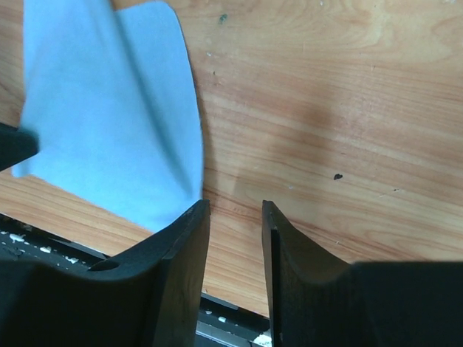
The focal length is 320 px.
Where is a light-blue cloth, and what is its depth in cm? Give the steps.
Location: (110, 114)
Opposite edges: (105, 208), (118, 11)
Apparent size = √((118 − 105)² + (208 − 11)²) = 197 px
Real size ≈ 11.1 cm
Depth = focal length × real size ÷ apparent size = 320 × 11.1 ÷ 197 = 18.0 cm
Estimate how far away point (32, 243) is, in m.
0.217
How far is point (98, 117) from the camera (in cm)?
17.7
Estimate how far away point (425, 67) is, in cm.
13.9
